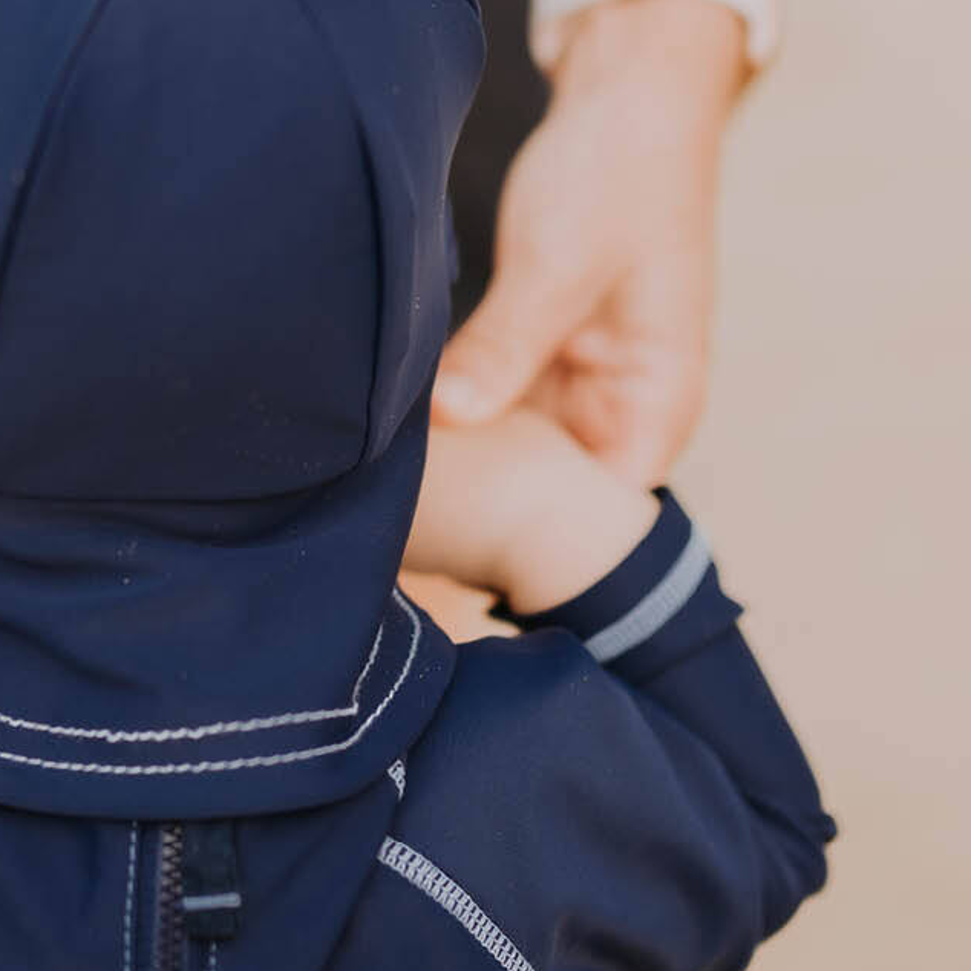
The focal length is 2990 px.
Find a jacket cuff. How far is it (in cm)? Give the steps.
Pixel: (645, 599)
Endpoints: (513, 625), (711, 568)
Size in pixels = sqrt((711 - 513)^2 + (625 - 568)^2) = 206 px
Physical size: about 5.1 cm
Distance = focal length * physical size / size in pixels = 2990 * 5.1 / 206 = 74.0 cm
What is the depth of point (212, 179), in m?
0.574
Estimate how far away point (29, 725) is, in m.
0.624
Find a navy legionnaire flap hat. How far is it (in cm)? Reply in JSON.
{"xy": [124, 307], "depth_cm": 58.2}
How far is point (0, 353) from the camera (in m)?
0.588
